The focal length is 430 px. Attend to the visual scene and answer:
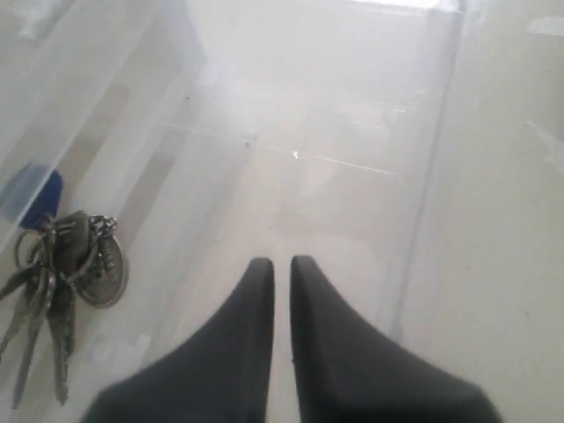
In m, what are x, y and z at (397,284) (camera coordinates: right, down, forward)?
(0.070, 0.055, 0.259)

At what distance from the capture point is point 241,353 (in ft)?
0.23

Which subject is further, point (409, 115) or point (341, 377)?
point (409, 115)

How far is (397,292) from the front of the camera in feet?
0.84

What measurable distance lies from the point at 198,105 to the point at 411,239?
190 millimetres

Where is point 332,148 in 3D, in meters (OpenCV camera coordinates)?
(0.037, -0.031, 0.308)

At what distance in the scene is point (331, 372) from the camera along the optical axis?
62 millimetres

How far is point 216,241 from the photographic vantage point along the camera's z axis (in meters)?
0.29

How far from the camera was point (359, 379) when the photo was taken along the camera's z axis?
0.06 m

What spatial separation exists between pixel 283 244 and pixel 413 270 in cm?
8.2

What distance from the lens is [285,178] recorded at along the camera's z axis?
302 mm

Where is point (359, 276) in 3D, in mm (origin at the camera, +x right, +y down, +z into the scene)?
(49, 51, 264)

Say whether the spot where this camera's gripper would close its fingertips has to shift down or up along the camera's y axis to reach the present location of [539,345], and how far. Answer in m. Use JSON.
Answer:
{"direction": "down", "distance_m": 0.050}

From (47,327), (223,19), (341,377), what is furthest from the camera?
(223,19)

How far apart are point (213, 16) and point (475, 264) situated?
294 millimetres

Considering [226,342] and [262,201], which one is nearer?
[226,342]

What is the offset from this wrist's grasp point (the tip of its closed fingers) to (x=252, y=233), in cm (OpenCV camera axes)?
(-2.0, -0.5, 16.8)

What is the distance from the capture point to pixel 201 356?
6.9cm

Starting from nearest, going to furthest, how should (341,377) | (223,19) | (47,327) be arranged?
(341,377)
(47,327)
(223,19)

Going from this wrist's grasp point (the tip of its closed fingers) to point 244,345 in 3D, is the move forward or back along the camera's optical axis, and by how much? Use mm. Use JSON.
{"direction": "back", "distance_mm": 47}

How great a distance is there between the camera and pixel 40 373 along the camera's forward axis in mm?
264

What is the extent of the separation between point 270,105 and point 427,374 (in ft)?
0.95

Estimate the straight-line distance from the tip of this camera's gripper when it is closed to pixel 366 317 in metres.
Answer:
0.15

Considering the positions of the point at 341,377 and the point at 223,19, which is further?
the point at 223,19

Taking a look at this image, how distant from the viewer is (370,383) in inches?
2.26

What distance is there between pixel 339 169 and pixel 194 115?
0.403ft

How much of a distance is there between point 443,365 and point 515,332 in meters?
0.04
